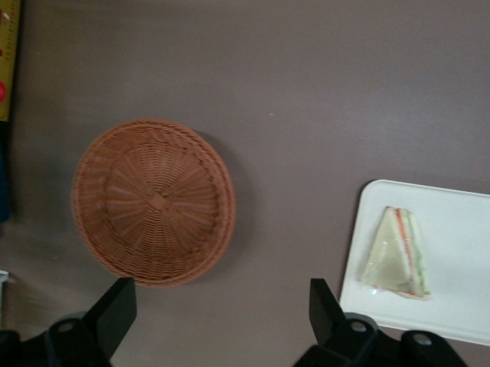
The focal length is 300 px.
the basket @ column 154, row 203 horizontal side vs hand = Left.
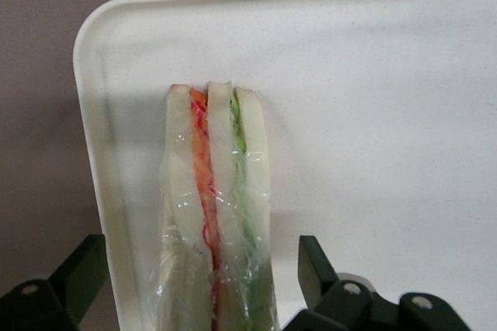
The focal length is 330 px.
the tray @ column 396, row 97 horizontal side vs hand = Right.
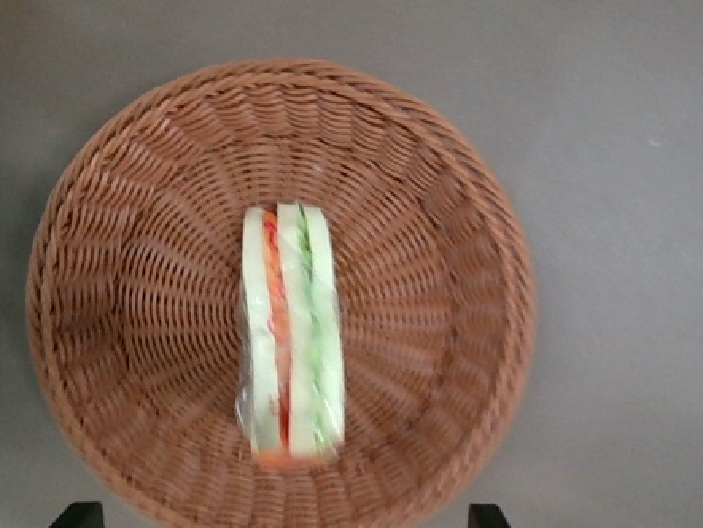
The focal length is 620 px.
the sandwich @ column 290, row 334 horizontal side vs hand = Left.
